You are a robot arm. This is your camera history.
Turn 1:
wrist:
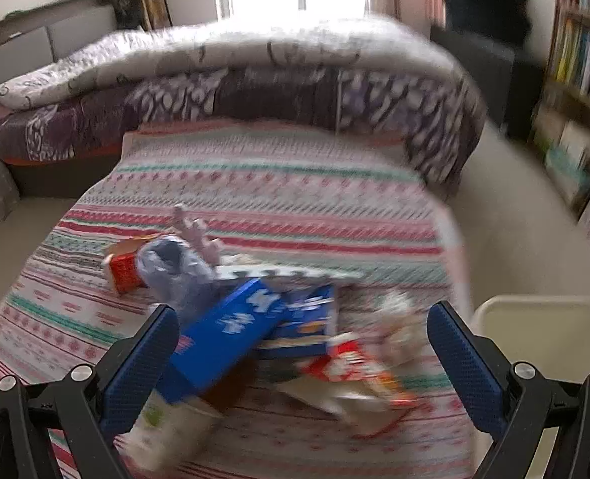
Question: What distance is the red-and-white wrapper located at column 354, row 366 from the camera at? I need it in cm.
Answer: About 21.2 cm from the camera.

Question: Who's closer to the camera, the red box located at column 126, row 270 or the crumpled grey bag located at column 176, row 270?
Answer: Should be the crumpled grey bag.

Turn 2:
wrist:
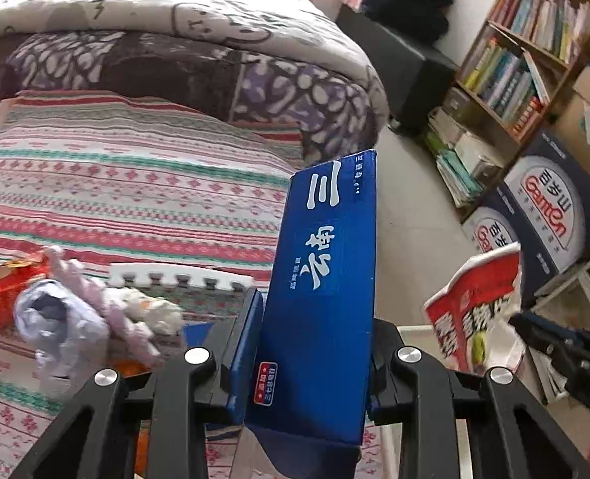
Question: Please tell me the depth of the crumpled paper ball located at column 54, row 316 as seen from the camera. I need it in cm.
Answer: I'd say 15.9 cm.

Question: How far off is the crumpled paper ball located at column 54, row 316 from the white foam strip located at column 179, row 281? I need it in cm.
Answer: ~13.8 cm

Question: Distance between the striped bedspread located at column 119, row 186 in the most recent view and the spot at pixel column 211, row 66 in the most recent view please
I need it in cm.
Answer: Just about 28.5 cm.

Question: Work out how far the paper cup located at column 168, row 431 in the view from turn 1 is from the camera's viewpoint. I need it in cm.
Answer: Close to 18.7 cm.

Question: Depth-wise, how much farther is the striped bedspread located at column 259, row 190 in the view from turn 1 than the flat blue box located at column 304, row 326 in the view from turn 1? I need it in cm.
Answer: Roughly 21.9 cm.

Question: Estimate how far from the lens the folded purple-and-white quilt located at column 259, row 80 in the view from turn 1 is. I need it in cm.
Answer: Approximately 60.0 cm.

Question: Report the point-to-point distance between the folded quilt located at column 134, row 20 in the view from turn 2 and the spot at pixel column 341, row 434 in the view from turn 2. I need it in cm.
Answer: It's about 70.2 cm.

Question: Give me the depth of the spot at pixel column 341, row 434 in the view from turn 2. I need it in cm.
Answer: Somewhere near 6.8 cm.

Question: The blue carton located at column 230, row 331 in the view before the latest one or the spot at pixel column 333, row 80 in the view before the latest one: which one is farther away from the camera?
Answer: The spot at pixel column 333, row 80 in the view before the latest one.

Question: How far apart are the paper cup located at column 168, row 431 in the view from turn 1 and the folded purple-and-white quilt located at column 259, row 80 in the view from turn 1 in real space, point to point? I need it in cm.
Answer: Roughly 63.8 cm in a straight line.

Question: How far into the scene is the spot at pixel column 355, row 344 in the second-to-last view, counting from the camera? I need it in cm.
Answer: I'd estimate 23.9 cm.

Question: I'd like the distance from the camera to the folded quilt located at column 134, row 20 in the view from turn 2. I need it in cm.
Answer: I'd say 44.5 cm.

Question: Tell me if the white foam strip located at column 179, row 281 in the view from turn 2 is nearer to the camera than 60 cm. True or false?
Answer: true

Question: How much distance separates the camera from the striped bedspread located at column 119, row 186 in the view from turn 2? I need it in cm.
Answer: Maybe 34.2 cm.

